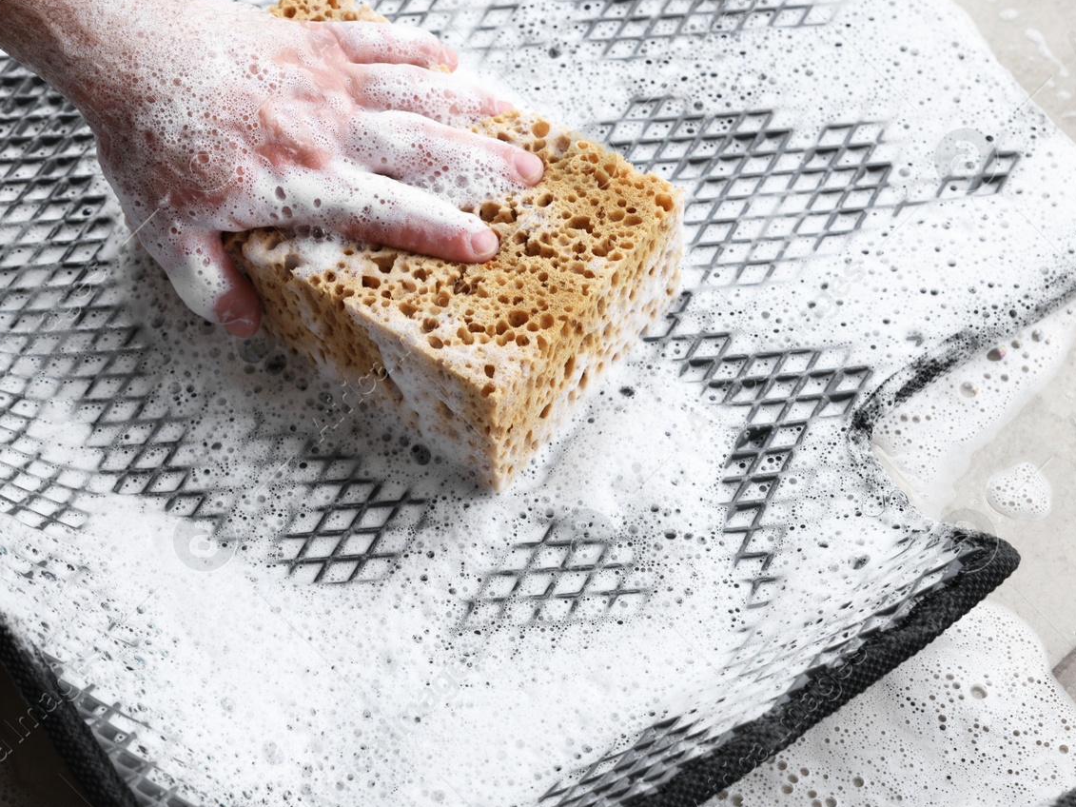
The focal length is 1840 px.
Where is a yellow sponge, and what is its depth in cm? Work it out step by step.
Position in the image: (492, 309)
Edge pixels: (264, 300), (679, 282)
Size in pixels = √((679 - 264)² + (300 - 282)²) = 415 px
Real size ≈ 16.0 cm
Depth = focal length × real size / size in pixels = 1840 × 16.0 / 415 = 70.9 cm
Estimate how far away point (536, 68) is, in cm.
82.8
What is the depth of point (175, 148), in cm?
71.3
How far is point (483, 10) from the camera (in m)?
0.848
